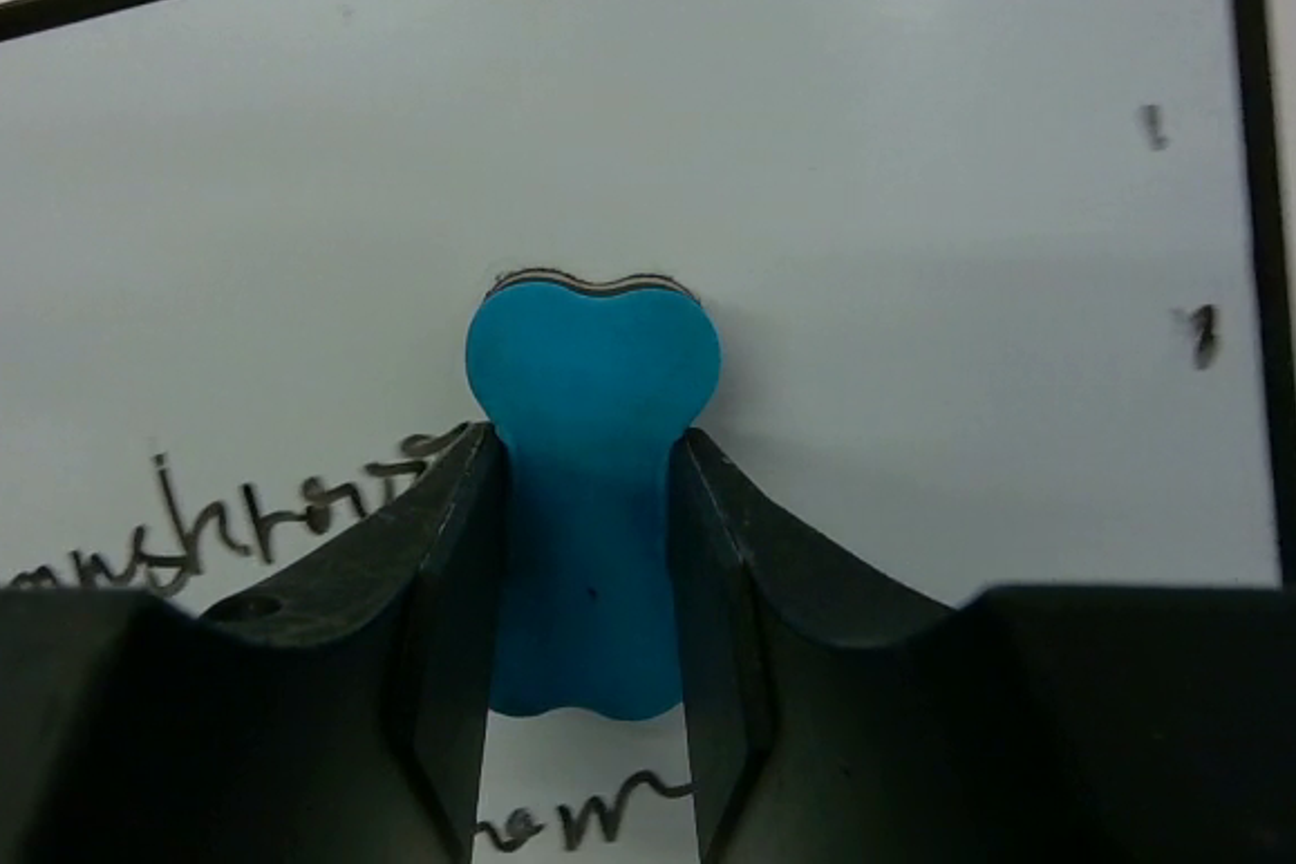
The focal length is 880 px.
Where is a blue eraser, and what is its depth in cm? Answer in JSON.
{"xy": [589, 377], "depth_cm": 13.6}
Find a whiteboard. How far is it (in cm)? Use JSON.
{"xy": [889, 79], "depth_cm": 13.8}
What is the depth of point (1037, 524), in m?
0.147
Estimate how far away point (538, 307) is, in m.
0.134
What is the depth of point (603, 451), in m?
0.136
